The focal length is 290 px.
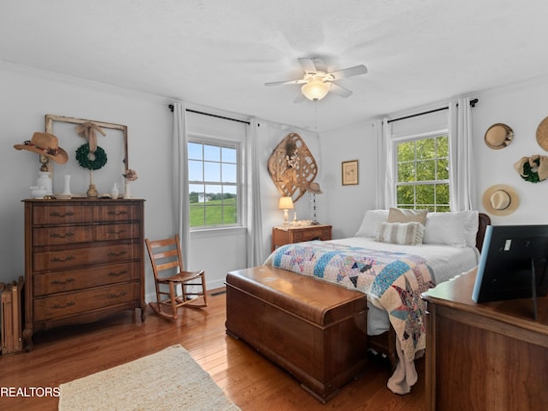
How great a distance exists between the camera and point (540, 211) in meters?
3.04

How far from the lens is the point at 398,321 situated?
191cm

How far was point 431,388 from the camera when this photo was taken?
1.14 meters

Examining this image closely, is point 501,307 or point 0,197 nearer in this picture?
point 501,307

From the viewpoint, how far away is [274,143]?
15.9 ft

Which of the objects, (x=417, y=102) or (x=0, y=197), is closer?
(x=0, y=197)

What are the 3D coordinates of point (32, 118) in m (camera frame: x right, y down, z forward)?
(-2.36, -0.85, 2.90)

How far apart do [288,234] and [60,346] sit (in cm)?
287

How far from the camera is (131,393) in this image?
6.22 feet

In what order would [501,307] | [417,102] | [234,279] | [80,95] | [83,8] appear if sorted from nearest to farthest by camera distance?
[501,307] < [83,8] < [234,279] < [80,95] < [417,102]

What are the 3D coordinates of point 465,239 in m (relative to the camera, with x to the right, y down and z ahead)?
(2.11, 0.37, 3.15)

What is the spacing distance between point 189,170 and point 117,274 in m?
1.65

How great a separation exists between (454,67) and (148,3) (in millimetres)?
2721

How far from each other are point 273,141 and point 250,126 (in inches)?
20.5

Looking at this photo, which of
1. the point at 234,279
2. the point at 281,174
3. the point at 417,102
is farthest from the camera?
the point at 281,174

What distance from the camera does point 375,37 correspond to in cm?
227

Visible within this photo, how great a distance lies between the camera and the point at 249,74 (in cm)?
297

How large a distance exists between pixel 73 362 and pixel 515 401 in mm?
2795

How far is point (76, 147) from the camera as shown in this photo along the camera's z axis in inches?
123

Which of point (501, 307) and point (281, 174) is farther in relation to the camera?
point (281, 174)

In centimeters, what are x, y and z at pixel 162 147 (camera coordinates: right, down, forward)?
(-140, -72, 368)

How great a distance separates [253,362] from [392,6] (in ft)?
8.98

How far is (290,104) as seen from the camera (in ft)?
12.9
